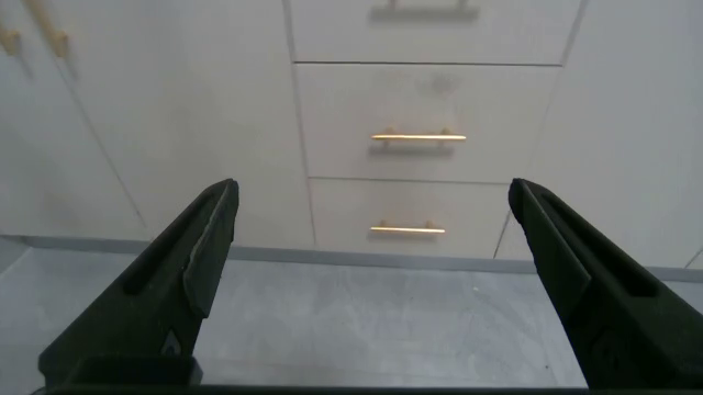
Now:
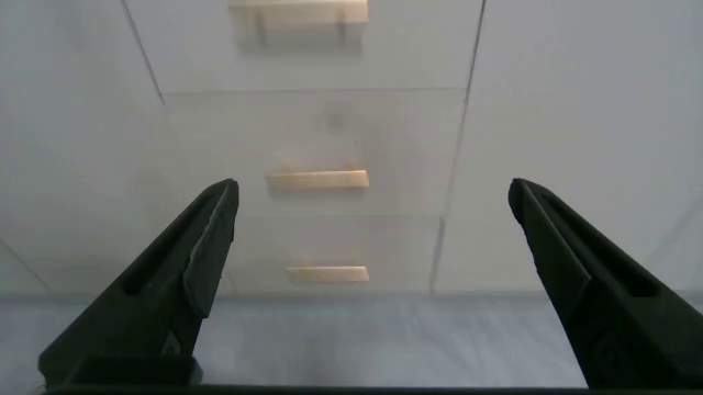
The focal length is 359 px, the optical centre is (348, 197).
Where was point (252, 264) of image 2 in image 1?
[338, 223]
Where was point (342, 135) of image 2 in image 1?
[444, 101]
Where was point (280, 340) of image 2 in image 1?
[353, 298]
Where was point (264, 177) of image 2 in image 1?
[368, 138]
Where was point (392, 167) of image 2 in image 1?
[483, 133]
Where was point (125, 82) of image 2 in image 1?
[268, 49]
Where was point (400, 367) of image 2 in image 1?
[464, 326]
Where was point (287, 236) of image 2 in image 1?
[376, 196]
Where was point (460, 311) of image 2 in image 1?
[518, 281]
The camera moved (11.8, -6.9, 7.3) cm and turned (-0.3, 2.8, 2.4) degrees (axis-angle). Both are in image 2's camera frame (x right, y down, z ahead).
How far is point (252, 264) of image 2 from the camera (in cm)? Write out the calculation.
Match in image 1: (338, 223)
Lens distortion: small
Corrected for the turn = (338, 223) rotated by (0.3, -2.8, -2.4) degrees = (321, 222)
Parallax in x = 321 - 252 = 69 px
Pixels from centre = 321 - 348 = -27 px
Depth = (focal length × move right - pixels from centre × move ahead) / parallax = (359 × 11.8 - (-27) × 7.3) / 69 = (4236.2 - (-197.1)) / 69 = 4433.3 / 69 = 64.3 cm
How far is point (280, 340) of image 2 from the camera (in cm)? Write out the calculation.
Match in image 1: (353, 298)
Lens distortion: small
Corrected for the turn = (353, 298) rotated by (0.3, -2.8, -2.4) degrees = (340, 296)
Parallax in x = 340 - 280 = 60 px
Pixels from centre = 340 - 348 = -8 px
Depth = (focal length × move right - pixels from centre × move ahead) / parallax = (359 × 11.8 - (-8) × 7.3) / 60 = (4236.2 - (-58.4)) / 60 = 4294.6 / 60 = 71.6 cm
